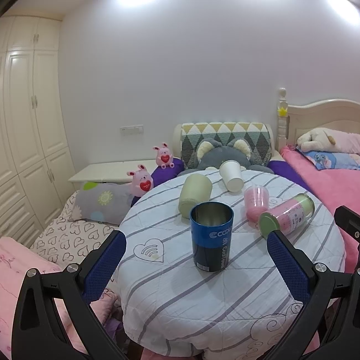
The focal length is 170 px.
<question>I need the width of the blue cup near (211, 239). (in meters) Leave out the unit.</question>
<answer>0.060</answer>
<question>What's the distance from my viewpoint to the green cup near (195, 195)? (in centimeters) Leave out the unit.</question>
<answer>39.2</answer>
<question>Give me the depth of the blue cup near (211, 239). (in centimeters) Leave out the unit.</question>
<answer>23.2</answer>
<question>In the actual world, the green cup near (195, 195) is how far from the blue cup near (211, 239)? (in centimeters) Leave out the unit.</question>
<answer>17.0</answer>
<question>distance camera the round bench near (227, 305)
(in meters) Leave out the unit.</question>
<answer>0.206</answer>
